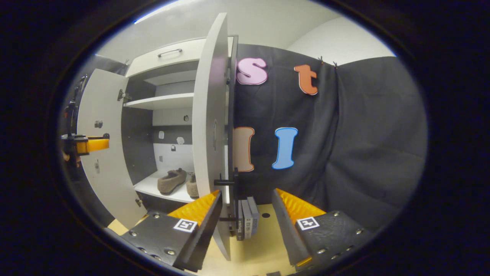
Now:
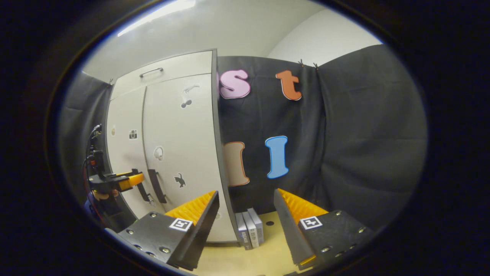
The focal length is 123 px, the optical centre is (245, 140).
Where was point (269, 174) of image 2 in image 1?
[274, 165]
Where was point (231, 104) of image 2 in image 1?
[246, 90]
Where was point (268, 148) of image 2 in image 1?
[278, 138]
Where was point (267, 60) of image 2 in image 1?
[287, 52]
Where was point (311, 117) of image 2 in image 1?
[324, 114]
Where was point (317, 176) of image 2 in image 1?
[320, 174]
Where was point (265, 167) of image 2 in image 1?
[271, 156]
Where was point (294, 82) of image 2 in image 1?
[312, 77]
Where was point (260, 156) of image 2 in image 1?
[268, 145]
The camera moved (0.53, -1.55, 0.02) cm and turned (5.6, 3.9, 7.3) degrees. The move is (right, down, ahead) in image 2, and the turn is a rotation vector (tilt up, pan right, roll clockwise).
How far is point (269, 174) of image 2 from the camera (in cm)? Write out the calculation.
Match in image 1: (274, 165)
Lens distortion: too large to triangulate
Depth: about 74.1 cm
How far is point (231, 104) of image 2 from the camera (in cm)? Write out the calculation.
Match in image 1: (246, 90)
Lens distortion: too large to triangulate
Depth: about 67.2 cm
